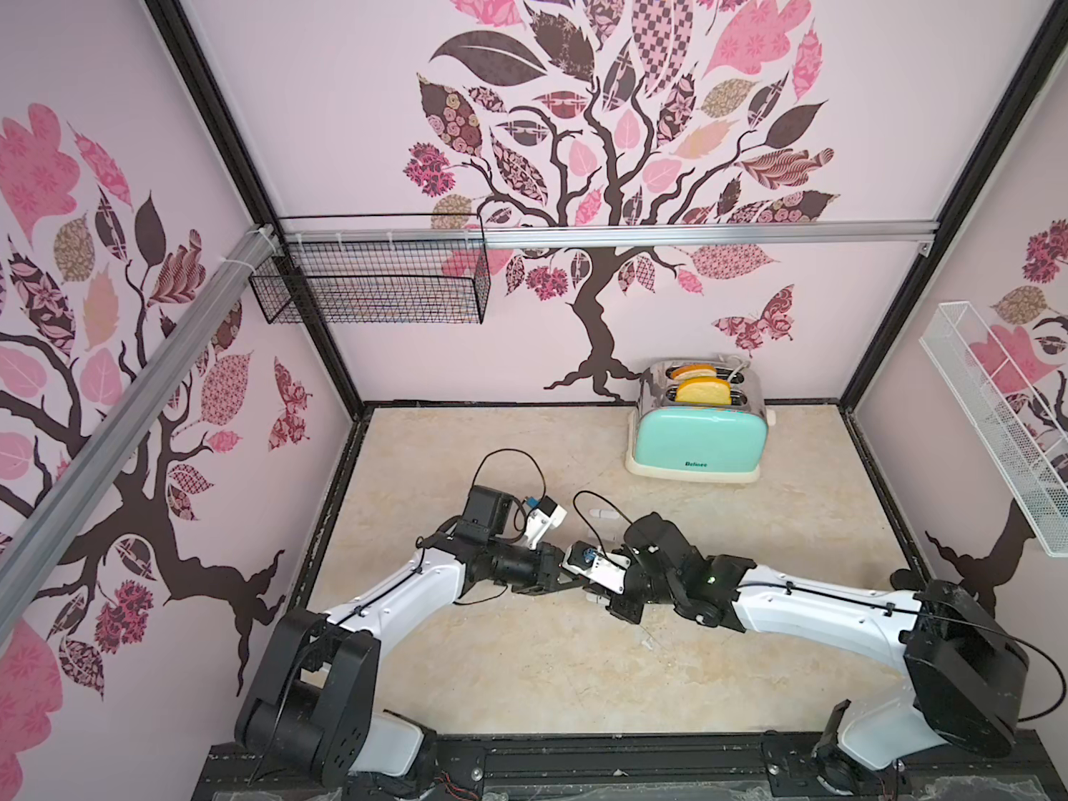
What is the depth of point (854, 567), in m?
0.966
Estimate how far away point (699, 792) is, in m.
0.740
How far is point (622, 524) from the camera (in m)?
1.026
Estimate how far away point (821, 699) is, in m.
0.827
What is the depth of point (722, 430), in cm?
99.4
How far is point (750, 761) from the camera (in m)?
0.772
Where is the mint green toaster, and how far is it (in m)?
(693, 423), 0.971 m
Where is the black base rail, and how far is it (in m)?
(632, 778), 0.754 m
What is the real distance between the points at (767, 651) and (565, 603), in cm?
35.0
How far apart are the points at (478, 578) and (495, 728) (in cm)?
29.4
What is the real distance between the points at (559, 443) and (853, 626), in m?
0.770
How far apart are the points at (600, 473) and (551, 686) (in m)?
0.439
